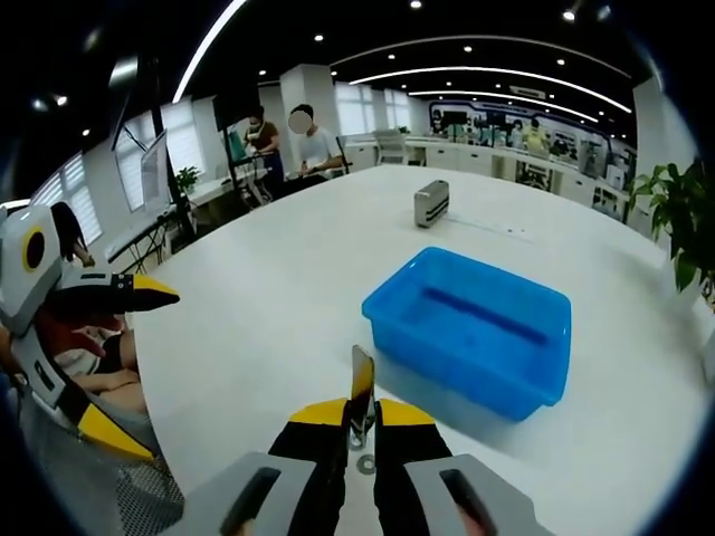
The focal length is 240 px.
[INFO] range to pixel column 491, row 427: 13.5 centimeters
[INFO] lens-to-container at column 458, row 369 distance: 14.8 centimeters
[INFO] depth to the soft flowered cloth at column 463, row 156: not in frame
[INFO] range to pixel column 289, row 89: 258.0 centimeters
